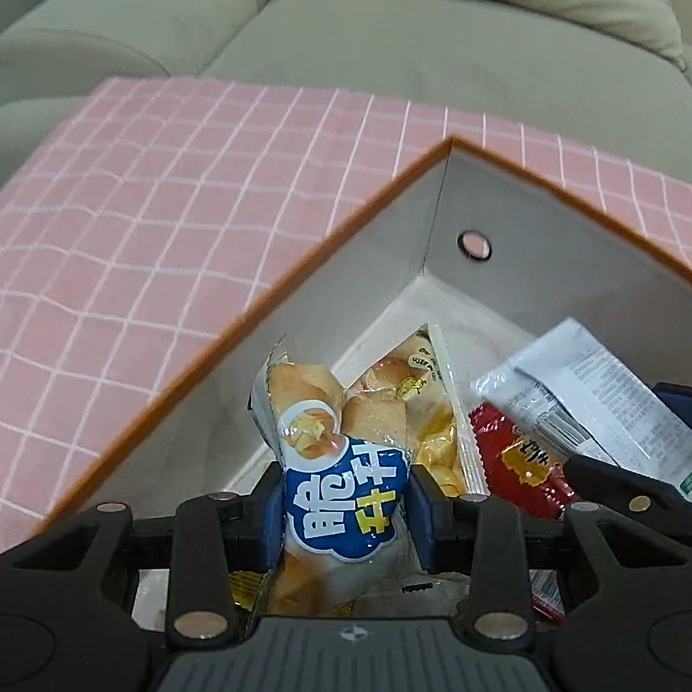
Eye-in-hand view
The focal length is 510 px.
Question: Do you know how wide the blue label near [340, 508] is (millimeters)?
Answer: 29mm

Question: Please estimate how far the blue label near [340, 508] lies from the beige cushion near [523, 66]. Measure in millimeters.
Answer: 597mm

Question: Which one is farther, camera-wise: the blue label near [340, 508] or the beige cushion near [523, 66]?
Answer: the beige cushion

